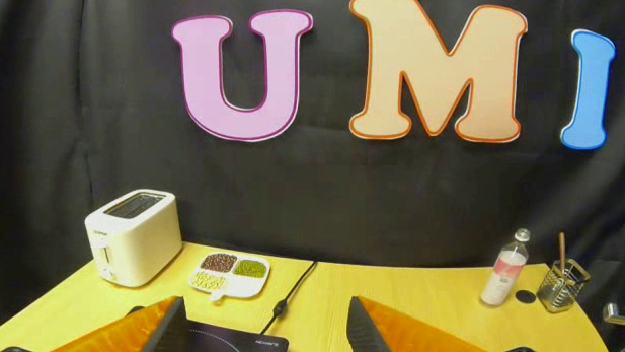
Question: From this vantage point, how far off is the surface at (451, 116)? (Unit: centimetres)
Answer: 54.7 cm

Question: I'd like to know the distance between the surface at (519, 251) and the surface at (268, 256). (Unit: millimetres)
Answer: 529 mm

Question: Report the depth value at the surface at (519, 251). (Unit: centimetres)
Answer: 48.6 cm

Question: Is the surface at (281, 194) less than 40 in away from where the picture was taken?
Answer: yes

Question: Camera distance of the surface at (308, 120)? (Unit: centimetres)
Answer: 59.7 cm

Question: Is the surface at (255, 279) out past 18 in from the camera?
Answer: yes

